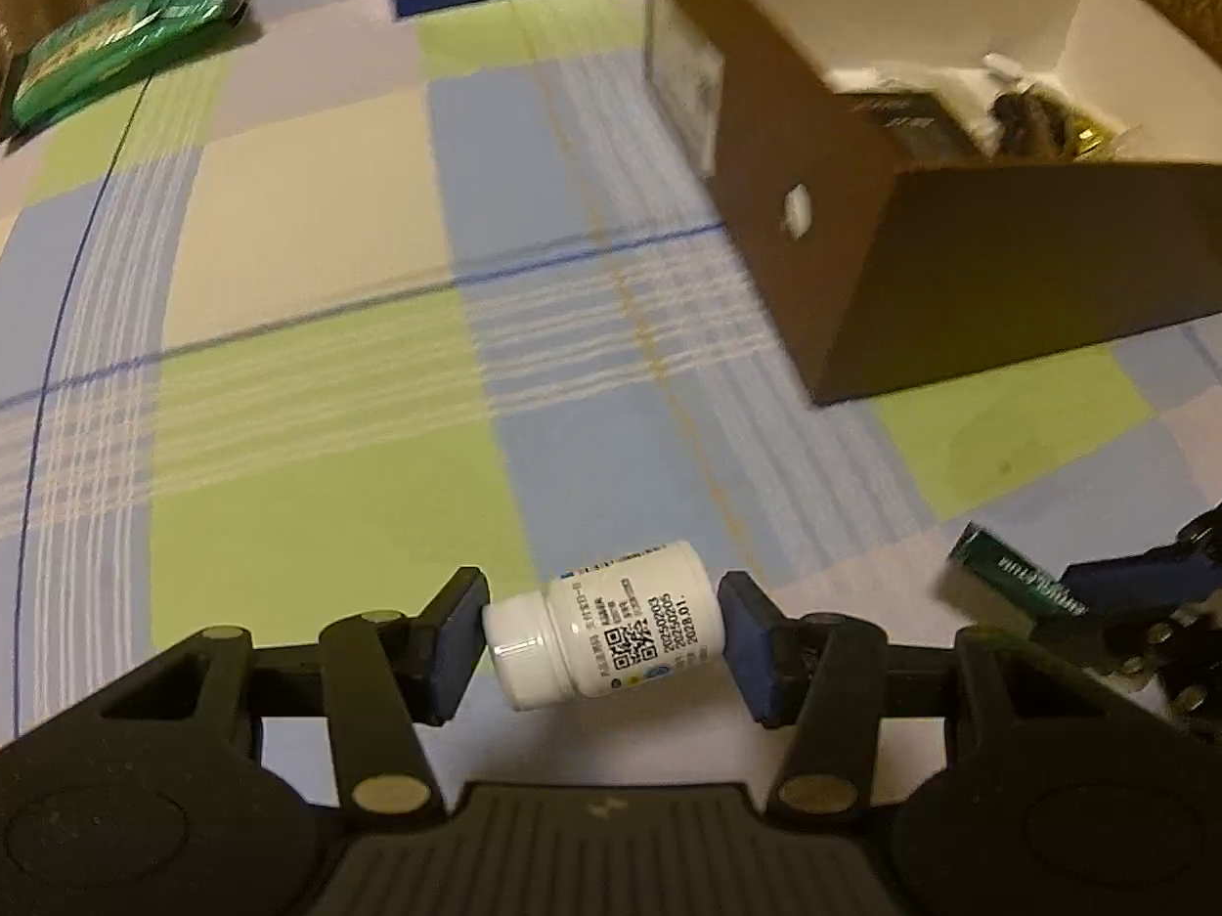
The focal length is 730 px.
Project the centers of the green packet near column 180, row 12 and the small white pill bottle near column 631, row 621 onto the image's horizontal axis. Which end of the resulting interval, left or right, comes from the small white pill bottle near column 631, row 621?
Right
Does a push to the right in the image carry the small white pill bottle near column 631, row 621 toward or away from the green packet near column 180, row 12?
Away from
